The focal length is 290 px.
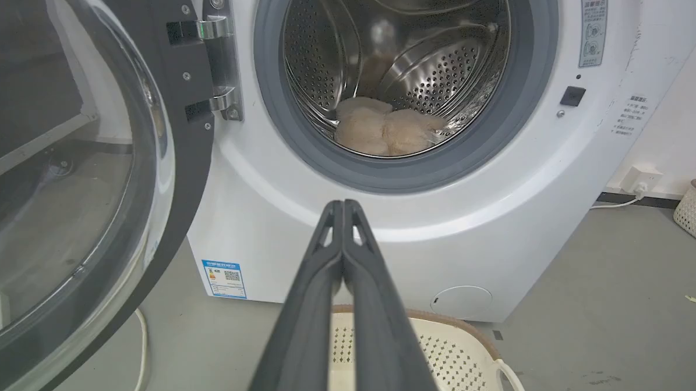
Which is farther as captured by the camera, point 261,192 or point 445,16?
point 445,16

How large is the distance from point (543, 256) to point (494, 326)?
0.770 feet

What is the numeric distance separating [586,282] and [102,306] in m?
0.955

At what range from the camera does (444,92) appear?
0.685 meters

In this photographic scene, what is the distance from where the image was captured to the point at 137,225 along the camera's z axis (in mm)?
228

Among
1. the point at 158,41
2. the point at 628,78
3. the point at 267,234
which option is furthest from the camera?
the point at 267,234

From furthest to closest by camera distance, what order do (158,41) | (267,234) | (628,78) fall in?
(267,234) → (628,78) → (158,41)

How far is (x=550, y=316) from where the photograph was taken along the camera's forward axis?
629mm

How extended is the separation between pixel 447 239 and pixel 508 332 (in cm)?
32.7

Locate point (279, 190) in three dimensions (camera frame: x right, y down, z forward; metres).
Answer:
(-0.104, -0.008, 0.429)

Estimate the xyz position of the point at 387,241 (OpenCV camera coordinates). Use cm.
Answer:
(6.2, 7.3, 45.2)

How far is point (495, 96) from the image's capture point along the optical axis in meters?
0.373

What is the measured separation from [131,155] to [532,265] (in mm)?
561

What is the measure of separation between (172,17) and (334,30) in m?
0.453

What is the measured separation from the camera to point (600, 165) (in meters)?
0.350

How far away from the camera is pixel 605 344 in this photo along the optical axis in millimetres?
579

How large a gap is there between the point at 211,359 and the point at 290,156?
0.401 meters

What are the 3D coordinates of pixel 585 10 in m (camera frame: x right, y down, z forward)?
(0.245, -0.191, 0.272)

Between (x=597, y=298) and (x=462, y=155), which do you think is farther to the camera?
(x=597, y=298)

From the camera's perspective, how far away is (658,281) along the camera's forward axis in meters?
0.728

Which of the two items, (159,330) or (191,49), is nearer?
(191,49)

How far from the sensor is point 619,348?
0.574 metres

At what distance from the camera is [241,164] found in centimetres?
39.8
